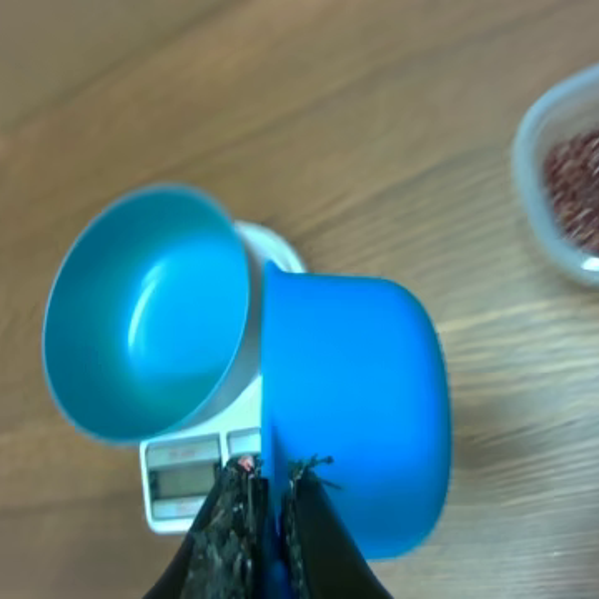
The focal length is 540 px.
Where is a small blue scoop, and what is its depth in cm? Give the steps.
Location: (356, 406)
Edges: (263, 411), (450, 411)
Apparent size = 450 - 263 = 187 px
True size ≈ 3.5 cm
Depth = focal length · true size / apparent size = 540 · 3.5 / 187 = 10.1 cm
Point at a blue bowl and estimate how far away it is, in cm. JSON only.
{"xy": [148, 301], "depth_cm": 42.0}
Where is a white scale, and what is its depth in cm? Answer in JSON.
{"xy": [185, 455], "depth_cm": 39.4}
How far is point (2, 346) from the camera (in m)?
0.555
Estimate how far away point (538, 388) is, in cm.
32.0
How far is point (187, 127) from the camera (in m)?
0.517
